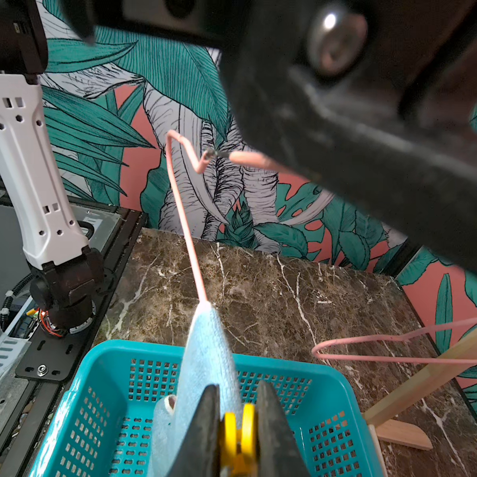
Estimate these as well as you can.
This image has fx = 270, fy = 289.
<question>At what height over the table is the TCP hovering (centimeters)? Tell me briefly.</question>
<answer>The tips are 33.5 centimetres up.</answer>
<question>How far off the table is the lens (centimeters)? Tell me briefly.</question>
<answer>The camera is at 43.1 centimetres.</answer>
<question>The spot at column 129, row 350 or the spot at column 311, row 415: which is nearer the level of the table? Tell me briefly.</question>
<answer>It's the spot at column 311, row 415.</answer>
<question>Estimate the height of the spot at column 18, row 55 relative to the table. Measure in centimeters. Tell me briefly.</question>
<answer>Its height is 34.7 centimetres.</answer>
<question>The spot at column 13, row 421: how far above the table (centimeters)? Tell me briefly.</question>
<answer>It's 0.0 centimetres up.</answer>
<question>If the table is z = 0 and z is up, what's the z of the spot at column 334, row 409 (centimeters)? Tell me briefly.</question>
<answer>Its height is 7.9 centimetres.</answer>
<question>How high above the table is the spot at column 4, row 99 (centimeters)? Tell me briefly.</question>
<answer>Its height is 31.4 centimetres.</answer>
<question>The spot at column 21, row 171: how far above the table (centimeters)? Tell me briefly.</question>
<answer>Its height is 25.3 centimetres.</answer>
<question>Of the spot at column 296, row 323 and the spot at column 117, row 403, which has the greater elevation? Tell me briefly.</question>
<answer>It's the spot at column 117, row 403.</answer>
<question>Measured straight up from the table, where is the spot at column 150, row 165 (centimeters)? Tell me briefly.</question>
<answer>Its height is 12.7 centimetres.</answer>
